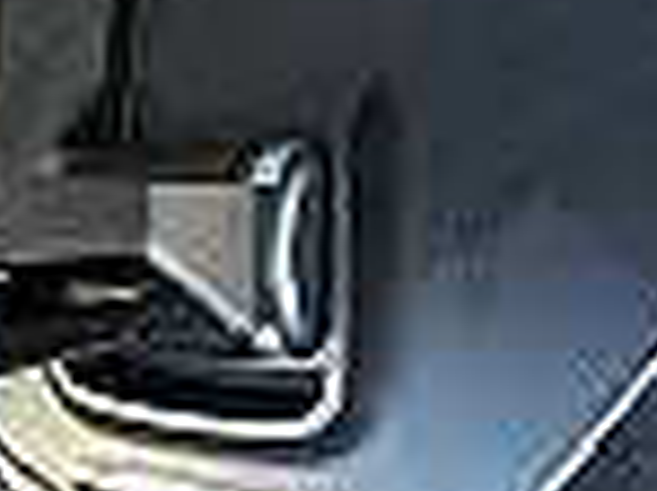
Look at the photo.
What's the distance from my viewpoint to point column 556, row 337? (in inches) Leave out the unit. 17.3
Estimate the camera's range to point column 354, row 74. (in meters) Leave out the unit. 0.491
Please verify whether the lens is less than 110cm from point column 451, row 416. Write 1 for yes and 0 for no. 1
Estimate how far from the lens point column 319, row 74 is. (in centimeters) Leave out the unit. 52.7
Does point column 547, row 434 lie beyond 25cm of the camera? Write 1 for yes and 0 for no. 1
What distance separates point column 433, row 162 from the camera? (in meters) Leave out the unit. 0.467
